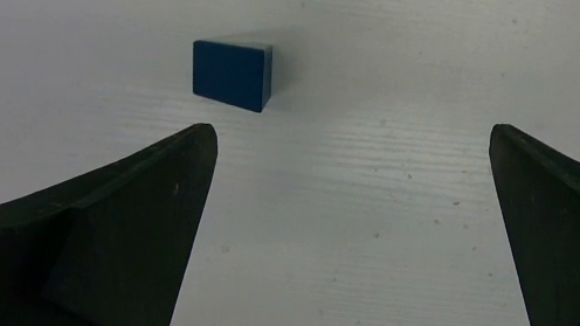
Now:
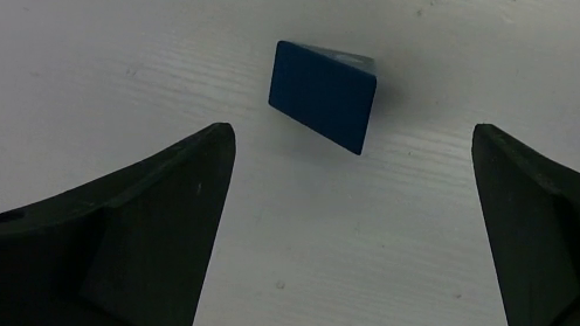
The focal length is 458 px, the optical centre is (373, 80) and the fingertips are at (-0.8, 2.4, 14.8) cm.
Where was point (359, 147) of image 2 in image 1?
[259, 106]
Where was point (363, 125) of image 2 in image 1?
[261, 87]
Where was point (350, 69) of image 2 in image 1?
[250, 49]
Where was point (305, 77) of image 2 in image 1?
[218, 64]
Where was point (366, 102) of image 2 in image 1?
[263, 71]
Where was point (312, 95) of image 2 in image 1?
[224, 77]
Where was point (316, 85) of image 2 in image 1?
[226, 69]
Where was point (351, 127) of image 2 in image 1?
[252, 92]
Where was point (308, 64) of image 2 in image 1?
[219, 54]
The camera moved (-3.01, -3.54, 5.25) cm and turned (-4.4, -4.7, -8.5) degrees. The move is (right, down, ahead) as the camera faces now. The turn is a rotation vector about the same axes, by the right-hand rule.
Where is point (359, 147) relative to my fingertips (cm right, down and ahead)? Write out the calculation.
Match in image 1: (259, 106)
Lens distortion: small
Corrected for the turn = (259, 106) rotated by (4.4, 4.7, 8.5) degrees = (298, 57)
Parallax in y = 57 - 147 = -90 px
Pixels from centre = 57 - 80 = -23 px
Depth = (focal length * move down - pixels from centre * move ahead) / parallax = (458 * (-3.54) - (-23) * 5.25) / (-90) = (-1621.32 - (-120.75)) / (-90) = -1500.57 / (-90) = 16.7 cm
Right of the camera = (x - centre x) * depth / focal length = (359 - 373) * 16.7 / 458 = -0.5 cm
Down from the camera = (y - centre y) * depth / focal length = (147 - 80) * 16.7 / 458 = 2.4 cm
From the fingertips = (right, down, depth) - fingertips = (-0.5, 2.4, 16.7) - (-0.8, 2.4, 14.8) = (0.3, 0.0, 1.9) cm
Between the fingers? maybe
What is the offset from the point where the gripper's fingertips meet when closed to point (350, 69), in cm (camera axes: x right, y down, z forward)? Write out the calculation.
Match in image 1: (250, 49)
Lens distortion: small
Corrected for the turn = (250, 49) rotated by (4.4, 4.7, 8.5) degrees = (297, -1)
Parallax in y = -1 - 69 = -70 px
Pixels from centre = -1 - 80 = -81 px
Depth = (focal length * move down - pixels from centre * move ahead) / parallax = (458 * (-3.54) - (-81) * 5.25) / (-70) = (-1621.32 - (-425.25)) / (-70) = -1196.07 / (-70) = 17.1 cm
Right of the camera = (x - centre x) * depth / focal length = (350 - 373) * 17.1 / 458 = -0.9 cm
Down from the camera = (y - centre y) * depth / focal length = (69 - 80) * 17.1 / 458 = -0.4 cm
From the fingertips = (right, down, depth) - fingertips = (-0.9, -0.4, 17.1) - (-0.8, 2.4, 14.8) = (-0.1, -2.8, 2.3) cm
Between the fingers? no
